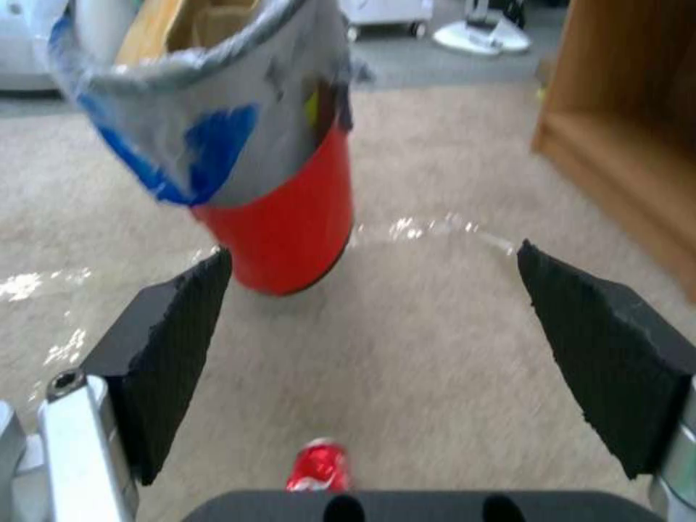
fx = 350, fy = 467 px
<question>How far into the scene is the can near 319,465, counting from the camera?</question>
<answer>Roughly 32.4 centimetres.</answer>
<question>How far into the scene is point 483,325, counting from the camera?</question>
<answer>Roughly 49.2 centimetres.</answer>
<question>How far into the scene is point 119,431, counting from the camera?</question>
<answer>Roughly 7.0 centimetres.</answer>
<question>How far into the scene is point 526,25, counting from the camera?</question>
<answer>Roughly 152.7 centimetres.</answer>
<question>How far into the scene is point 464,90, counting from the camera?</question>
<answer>Roughly 104.5 centimetres.</answer>
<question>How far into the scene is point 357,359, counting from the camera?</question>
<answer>Roughly 45.0 centimetres.</answer>
